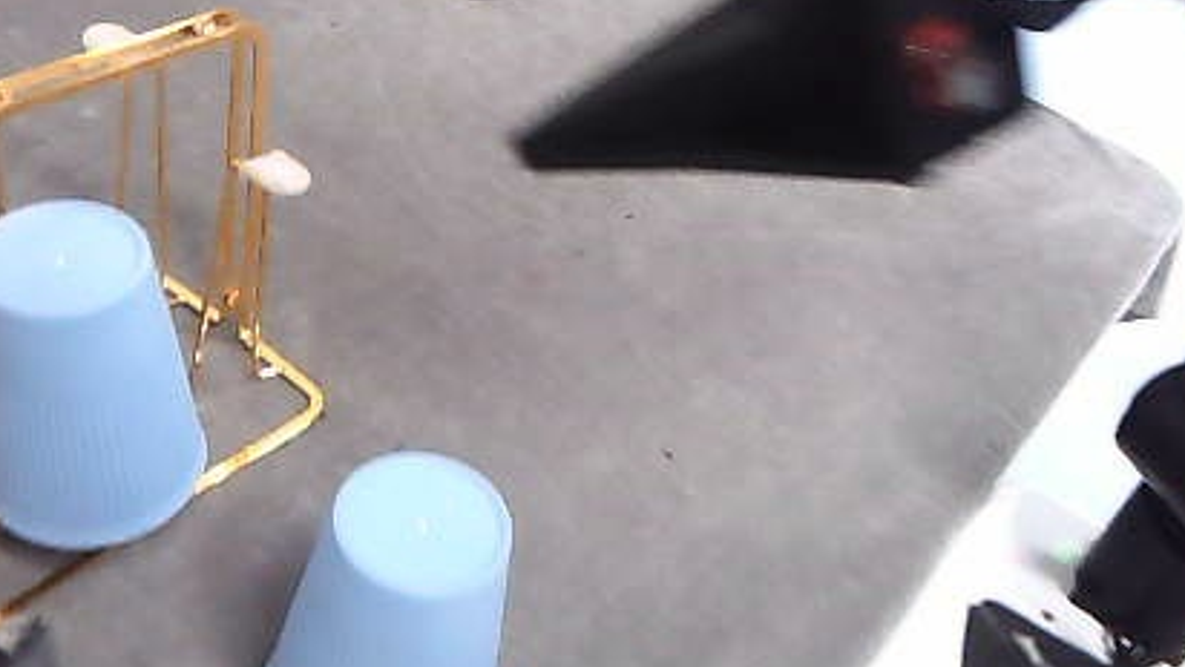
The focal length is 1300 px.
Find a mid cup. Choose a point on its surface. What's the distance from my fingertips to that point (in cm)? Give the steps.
Where the fingertips would meet: at (524, 648), depth ≈ 12.3 cm
Mid cup: at (79, 375), depth ≈ 42.9 cm
Forward = object depth − fingertip depth = 42.9 − 12.3 = 30.6 cm
Right of the fingertips ≈ -14.4 cm
Down from the fingertips ≈ -1.6 cm
Distance = √(forward² + right² + down²) = √(30.6² + (-14.4)² + (-1.6)²) = 33.9 cm
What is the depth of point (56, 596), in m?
0.508
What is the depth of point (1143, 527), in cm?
57.3
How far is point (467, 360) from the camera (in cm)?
65.6
